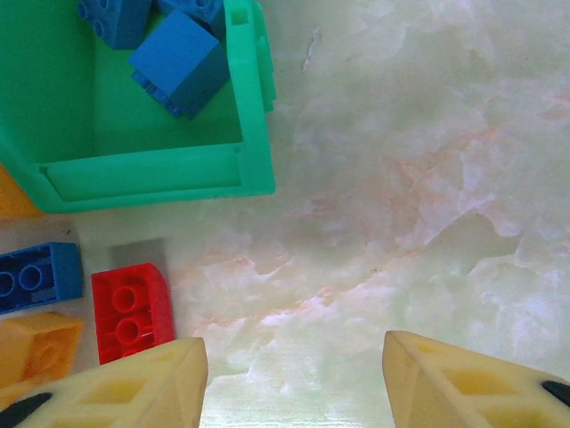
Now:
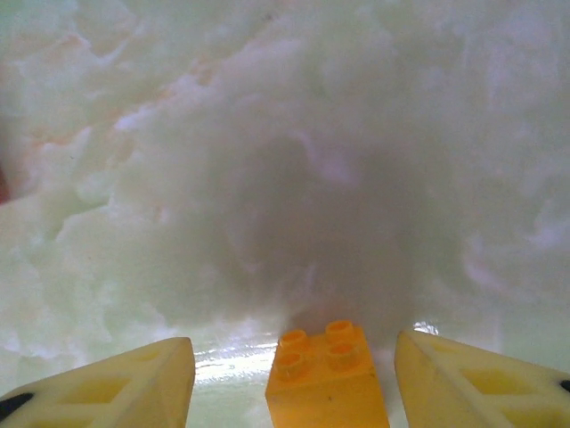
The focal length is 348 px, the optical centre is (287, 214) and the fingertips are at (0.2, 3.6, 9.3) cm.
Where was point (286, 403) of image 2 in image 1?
out of view
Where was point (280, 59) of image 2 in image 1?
[379, 298]
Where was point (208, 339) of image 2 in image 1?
out of view
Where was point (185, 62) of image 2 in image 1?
[317, 288]
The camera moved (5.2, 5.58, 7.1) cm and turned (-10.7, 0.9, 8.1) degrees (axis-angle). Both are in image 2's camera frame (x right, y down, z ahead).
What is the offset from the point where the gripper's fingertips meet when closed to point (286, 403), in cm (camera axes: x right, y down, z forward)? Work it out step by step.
Same point in image 1: out of view, so can't triangulate
Depth by eye ≈ 9.7 cm
Right of the camera = (x - centre x) × depth / focal length = (286 - 287) × 9.7 / 348 = 0.0 cm
Down from the camera = (y - centre y) × depth / focal length = (403 - 214) × 9.7 / 348 = 5.3 cm
From the fingertips = (right, down, depth) - fingertips = (0.0, 5.3, 9.7) - (0.2, 3.6, 9.3) = (-0.2, 1.7, 0.4) cm
Would closing now pinch that exact spot? maybe
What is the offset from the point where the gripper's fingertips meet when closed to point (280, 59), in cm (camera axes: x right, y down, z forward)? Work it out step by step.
Same point in image 1: (379, 298)
Lens distortion: small
Without the rotation = (379, 298) rotated by (10.7, -0.9, -8.1) degrees = (377, 219)
Disparity in y = 219 - 59 = 160 px
Pixels from centre = 219 - 214 = 5 px
Depth = (focal length × move down - pixels from centre × move ahead) / disparity = (348 × 5.58 - 5 × 7.1) / 160 = (1941.84 - 35.5) / 160 = 1906.34 / 160 = 11.9 cm
Right of the camera = (x - centre x) × depth / focal length = (280 - 287) × 11.9 / 348 = -0.2 cm
Down from the camera = (y - centre y) × depth / focal length = (59 - 214) × 11.9 / 348 = -5.3 cm
From the fingertips = (right, down, depth) - fingertips = (-0.2, -5.3, 11.9) - (0.2, 3.6, 9.3) = (-0.4, -8.9, 2.6) cm
Would closing now pinch that exact spot? no
